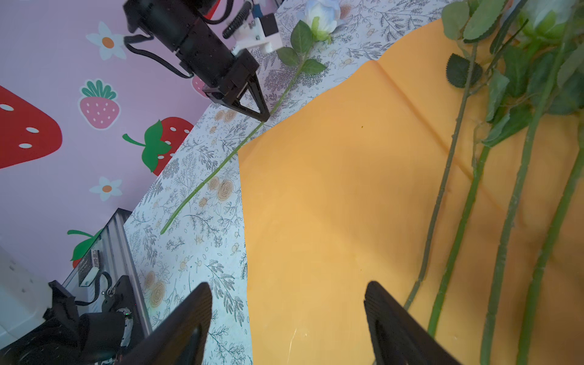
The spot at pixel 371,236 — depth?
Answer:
22.8 centimeters
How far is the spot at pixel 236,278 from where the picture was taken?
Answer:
29.3 centimeters
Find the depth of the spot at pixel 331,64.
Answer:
37.4 centimeters
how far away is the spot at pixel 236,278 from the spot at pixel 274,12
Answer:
69.5 centimeters
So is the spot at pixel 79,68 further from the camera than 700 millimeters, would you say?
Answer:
no
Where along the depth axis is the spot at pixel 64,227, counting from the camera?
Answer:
49.5 centimeters
